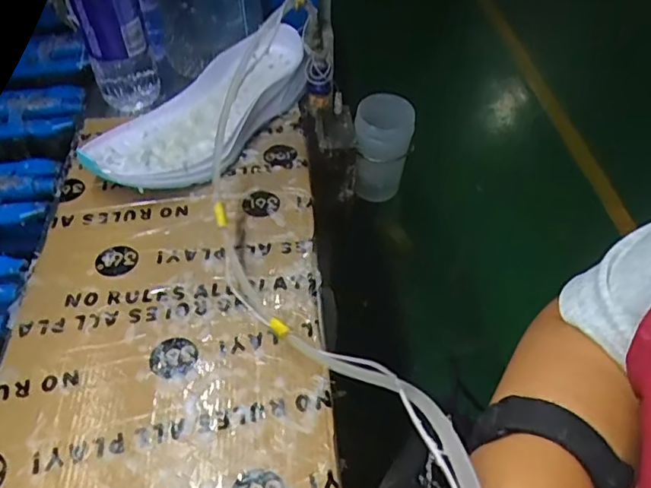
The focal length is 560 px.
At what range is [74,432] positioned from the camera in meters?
0.369

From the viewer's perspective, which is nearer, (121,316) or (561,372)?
(561,372)

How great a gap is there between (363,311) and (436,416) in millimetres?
1272

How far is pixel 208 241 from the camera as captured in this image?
48.0cm

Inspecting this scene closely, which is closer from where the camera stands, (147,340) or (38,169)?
(147,340)

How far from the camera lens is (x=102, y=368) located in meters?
0.402

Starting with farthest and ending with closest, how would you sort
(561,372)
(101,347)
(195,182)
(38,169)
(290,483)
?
1. (38,169)
2. (195,182)
3. (101,347)
4. (290,483)
5. (561,372)

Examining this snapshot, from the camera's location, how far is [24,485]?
0.347m

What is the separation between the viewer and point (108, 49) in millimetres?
558

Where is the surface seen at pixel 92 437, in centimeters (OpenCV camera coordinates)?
(-15.2, 12.7, 36.7)

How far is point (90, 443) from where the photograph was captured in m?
0.365

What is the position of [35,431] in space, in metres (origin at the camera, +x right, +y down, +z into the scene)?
(-0.191, 0.123, 0.369)

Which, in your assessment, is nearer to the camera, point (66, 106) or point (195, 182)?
point (195, 182)

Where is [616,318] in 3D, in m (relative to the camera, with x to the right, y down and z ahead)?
(0.143, 0.037, 0.275)

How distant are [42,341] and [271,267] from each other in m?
0.180

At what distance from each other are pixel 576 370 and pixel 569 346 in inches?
0.68

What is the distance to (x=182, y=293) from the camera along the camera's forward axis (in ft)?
1.462

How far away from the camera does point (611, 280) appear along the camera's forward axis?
0.946 ft

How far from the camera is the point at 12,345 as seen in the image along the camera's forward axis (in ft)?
1.359

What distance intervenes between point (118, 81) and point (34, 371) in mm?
321

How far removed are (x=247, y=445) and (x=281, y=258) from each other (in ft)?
0.527

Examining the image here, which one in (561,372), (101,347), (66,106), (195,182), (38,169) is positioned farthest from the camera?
(66,106)

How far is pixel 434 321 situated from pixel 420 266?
6.63 inches
